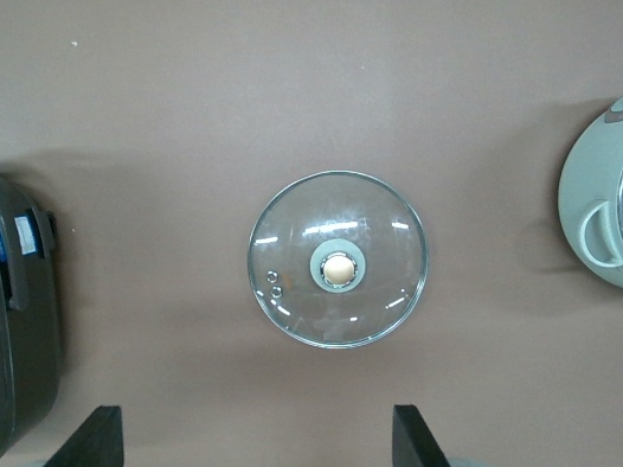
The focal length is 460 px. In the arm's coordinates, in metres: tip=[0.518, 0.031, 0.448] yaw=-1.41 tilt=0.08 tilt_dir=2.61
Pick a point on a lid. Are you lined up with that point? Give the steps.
Lid: pixel (339, 260)
Where the gripper would land: (298, 237)
Error right in the image ≈ 0.052 m
Error up in the image ≈ -0.026 m
Image right, in the arm's axes = (cos(yaw), sin(yaw)) = (cos(-1.41), sin(-1.41)) = (0.160, -0.987)
Image up, in the arm's axes = (-sin(yaw), cos(yaw)) = (0.987, 0.160)
Move = error right × image right + error up × image up = 0.052 × (0.160, -0.987) + (-0.026) × (0.987, 0.160) = (-0.017, -0.055) m
Goal = tip + move = (0.518, 0.031) + (-0.017, -0.055) = (0.501, -0.024) m
Distance to move = √((-0.017)² + (-0.055)²) = 0.058 m
Lined up (within 0.02 m)? 0.058 ≥ 0.02, so no
